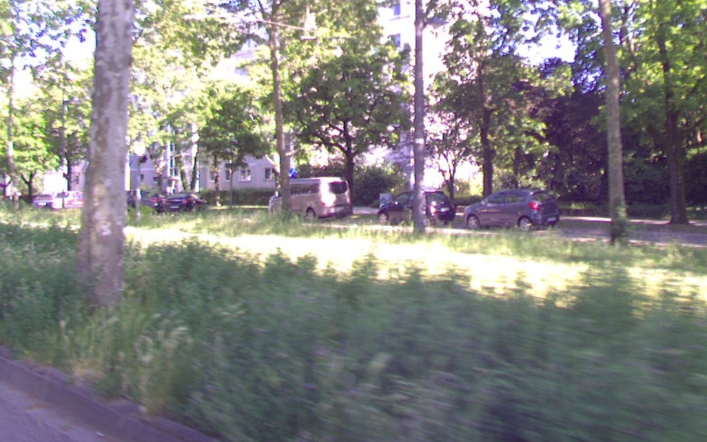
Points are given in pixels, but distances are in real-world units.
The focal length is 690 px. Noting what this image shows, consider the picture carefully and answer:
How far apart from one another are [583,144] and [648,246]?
81.8 ft

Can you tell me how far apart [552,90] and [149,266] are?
27.7m

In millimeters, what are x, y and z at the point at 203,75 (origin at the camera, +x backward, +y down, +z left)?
(-67431, -13660, 14235)

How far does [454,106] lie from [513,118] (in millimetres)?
2969

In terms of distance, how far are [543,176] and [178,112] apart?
31658mm

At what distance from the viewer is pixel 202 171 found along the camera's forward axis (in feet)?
263

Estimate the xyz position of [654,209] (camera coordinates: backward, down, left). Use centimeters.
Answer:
(-3020, -47, -1379)

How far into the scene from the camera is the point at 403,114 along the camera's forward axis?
38.7m

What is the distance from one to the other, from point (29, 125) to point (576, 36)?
5346 centimetres

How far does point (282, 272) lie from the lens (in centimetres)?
917

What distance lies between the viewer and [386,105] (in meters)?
33.8

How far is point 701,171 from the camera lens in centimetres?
2933

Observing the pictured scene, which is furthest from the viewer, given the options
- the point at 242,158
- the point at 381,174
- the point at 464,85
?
the point at 381,174

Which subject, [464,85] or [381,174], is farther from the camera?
[381,174]

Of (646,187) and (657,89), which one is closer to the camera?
(657,89)

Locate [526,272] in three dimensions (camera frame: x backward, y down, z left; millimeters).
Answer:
(-9819, 733, -2508)

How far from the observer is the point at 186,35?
34.2 meters

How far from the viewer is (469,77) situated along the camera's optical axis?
101ft

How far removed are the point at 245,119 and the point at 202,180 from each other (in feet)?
125

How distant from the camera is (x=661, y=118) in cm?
2329

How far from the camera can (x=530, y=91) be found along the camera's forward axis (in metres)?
35.7

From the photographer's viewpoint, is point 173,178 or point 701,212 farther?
point 173,178

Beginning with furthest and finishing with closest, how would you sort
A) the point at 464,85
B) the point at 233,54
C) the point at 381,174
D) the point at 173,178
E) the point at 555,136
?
the point at 173,178 → the point at 381,174 → the point at 555,136 → the point at 464,85 → the point at 233,54
